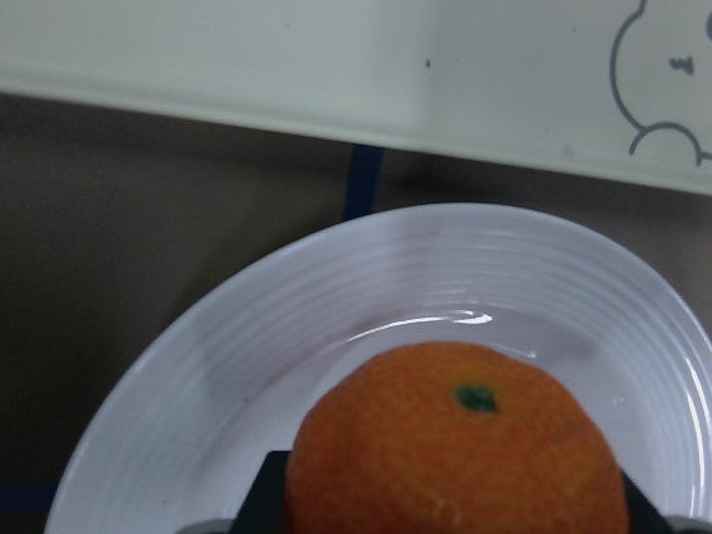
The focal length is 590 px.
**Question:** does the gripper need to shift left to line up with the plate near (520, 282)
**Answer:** no

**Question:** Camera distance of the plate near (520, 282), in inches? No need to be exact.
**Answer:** Seen from the camera, the plate near (520, 282) lies at a depth of 7 inches.

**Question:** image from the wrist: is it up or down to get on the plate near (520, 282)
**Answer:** To point right at the plate near (520, 282), the image-frame shift for the gripper is up.

